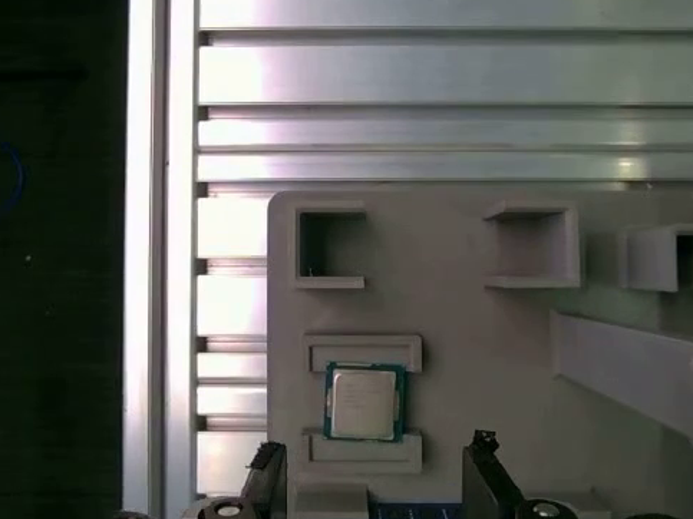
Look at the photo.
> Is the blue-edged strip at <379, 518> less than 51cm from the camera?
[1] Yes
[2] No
1
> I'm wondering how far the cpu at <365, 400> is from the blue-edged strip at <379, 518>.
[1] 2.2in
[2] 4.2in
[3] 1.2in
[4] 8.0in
1
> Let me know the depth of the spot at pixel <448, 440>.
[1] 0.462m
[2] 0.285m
2
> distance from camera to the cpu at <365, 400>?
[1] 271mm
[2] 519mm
1
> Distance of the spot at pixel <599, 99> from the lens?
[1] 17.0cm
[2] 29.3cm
2
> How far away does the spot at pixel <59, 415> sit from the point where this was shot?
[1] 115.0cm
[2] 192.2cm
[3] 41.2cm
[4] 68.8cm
1
